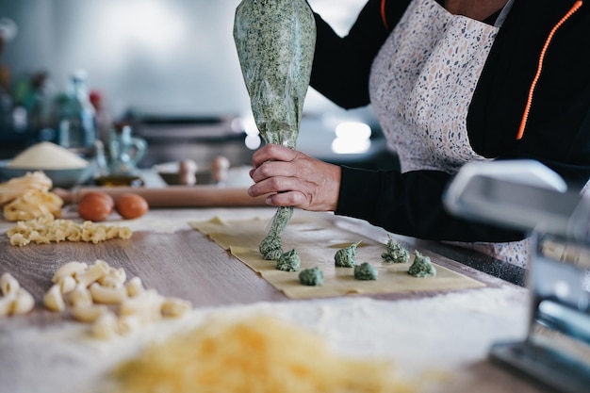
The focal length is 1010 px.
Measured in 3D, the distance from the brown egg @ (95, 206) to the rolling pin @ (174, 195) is 0.5 ft.
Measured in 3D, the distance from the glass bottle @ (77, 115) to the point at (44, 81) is 3.3 ft.
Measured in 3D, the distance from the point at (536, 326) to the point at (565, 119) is 1.1 ft.
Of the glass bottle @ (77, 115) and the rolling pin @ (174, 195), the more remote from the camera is the glass bottle.
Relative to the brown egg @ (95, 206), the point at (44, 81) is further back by 6.2 ft.
